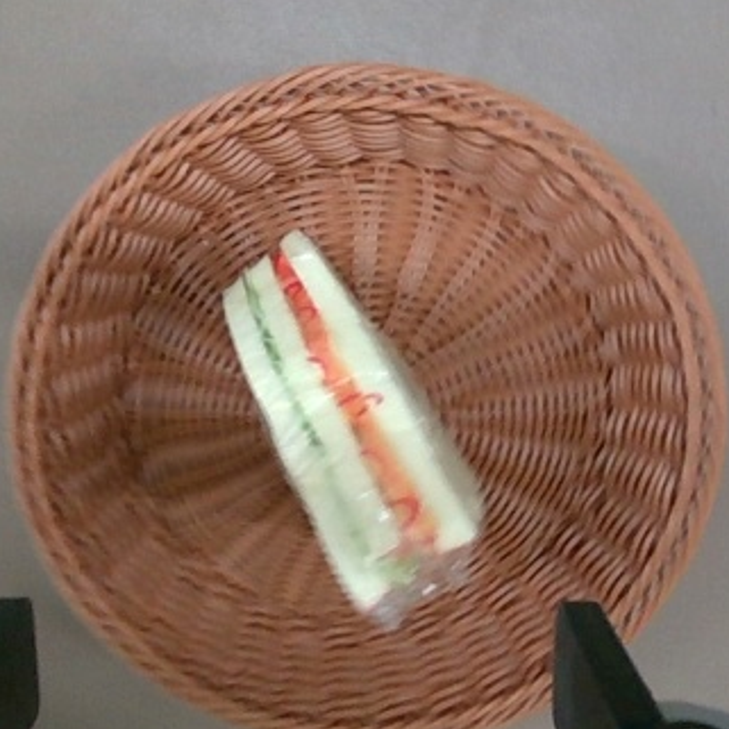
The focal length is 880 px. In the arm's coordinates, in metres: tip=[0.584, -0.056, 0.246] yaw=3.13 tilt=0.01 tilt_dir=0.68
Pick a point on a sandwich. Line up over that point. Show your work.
Sandwich: pixel (350, 423)
Where the gripper would land: (335, 402)
Gap right in the picture ≈ 0.005 m
Gap up in the picture ≈ -0.006 m
Picture right, in the arm's axes = (cos(yaw), sin(yaw)) = (cos(3.13), sin(3.13)) = (-1.000, 0.012)
Picture up, in the arm's axes = (-sin(yaw), cos(yaw)) = (-0.012, -1.000)
Move = gap right × picture right + gap up × picture up = 0.005 × (-1.000, 0.012) + (-0.006) × (-0.012, -1.000) = (-0.005, 0.006) m
Target = tip + move = (0.584, -0.056) + (-0.005, 0.006) = (0.579, -0.050) m
Distance to move = √((-0.005)² + 0.006²) = 0.008 m
Lined up to begin with (within 0.02 m)? 0.008 < 0.02, so yes
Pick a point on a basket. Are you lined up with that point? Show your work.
Basket: pixel (589, 346)
Where the gripper would land: (335, 402)
Gap right in the picture ≈ 0.110 m
Gap up in the picture ≈ 0.005 m
Picture right, in the arm's axes = (cos(yaw), sin(yaw)) = (cos(3.13), sin(3.13)) = (-1.000, 0.012)
Picture up, in the arm's axes = (-sin(yaw), cos(yaw)) = (-0.012, -1.000)
Move = gap right × picture right + gap up × picture up = 0.110 × (-1.000, 0.012) + 0.005 × (-0.012, -1.000) = (-0.110, -0.004) m
Target = tip + move = (0.584, -0.056) + (-0.110, -0.004) = (0.474, -0.060) m
Distance to move = √((-0.110)² + (-0.004)²) = 0.110 m
Lined up (within 0.02 m)? 0.110 ≥ 0.02, so no
